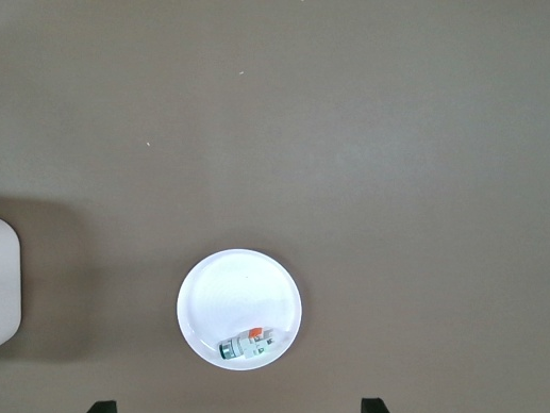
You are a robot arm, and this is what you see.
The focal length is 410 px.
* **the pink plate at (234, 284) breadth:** 18.6 centimeters
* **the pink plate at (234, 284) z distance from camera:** 61.9 centimeters
